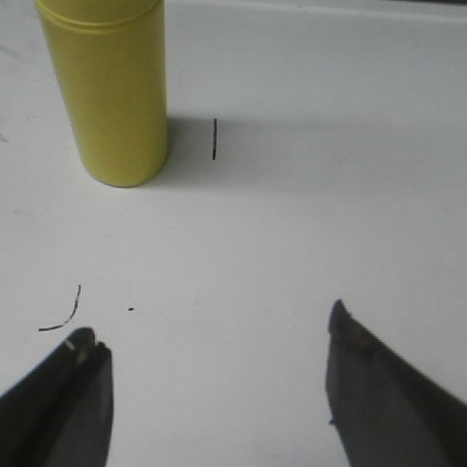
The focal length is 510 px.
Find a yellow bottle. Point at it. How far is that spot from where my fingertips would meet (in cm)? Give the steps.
Where the fingertips would meet: at (219, 362), depth ≈ 11.7 cm
Yellow bottle: at (102, 30), depth ≈ 23.4 cm
Ahead = object depth − fingertip depth = 23.4 − 11.7 = 11.7 cm
Right of the fingertips ≈ -5.0 cm
Down from the fingertips ≈ -12.0 cm
Total distance = √(ahead² + right² + down²) = √(11.7² + (-5.0)² + (-12.0)²) = 17.5 cm
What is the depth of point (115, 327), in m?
0.314
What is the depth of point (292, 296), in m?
0.330
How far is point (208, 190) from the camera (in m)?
0.364
